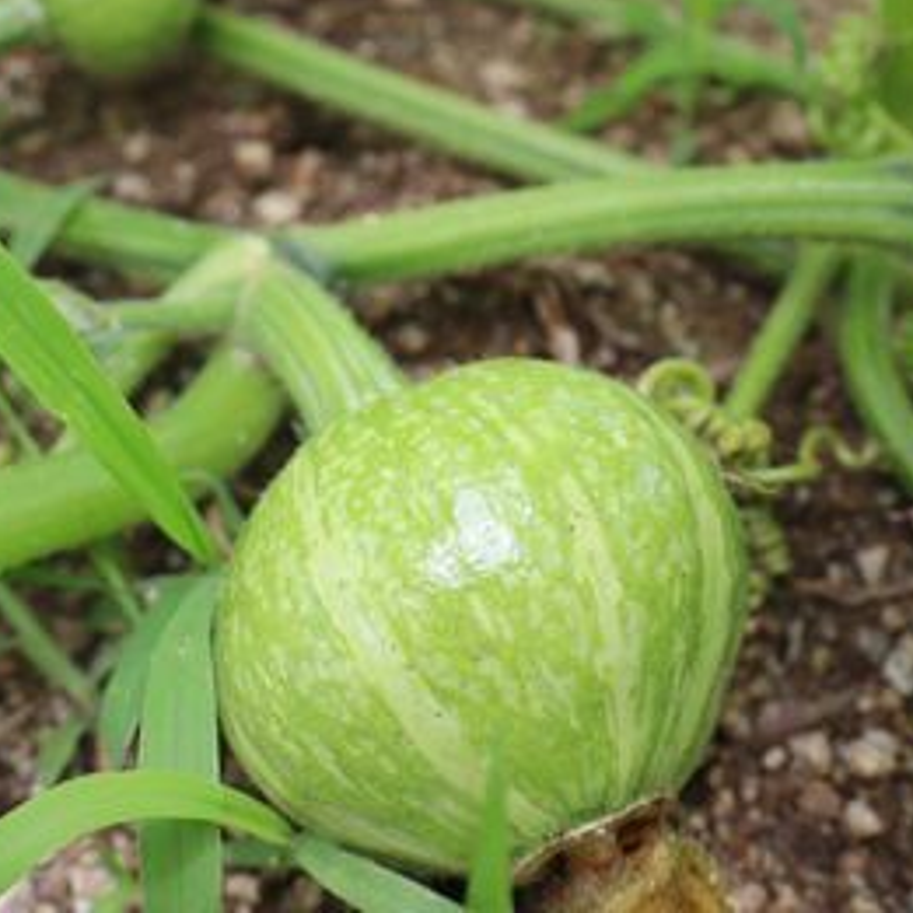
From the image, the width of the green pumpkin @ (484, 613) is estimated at 7.9cm.
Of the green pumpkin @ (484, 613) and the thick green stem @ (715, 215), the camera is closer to the green pumpkin.
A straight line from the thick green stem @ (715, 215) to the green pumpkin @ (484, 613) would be 12.3cm long.
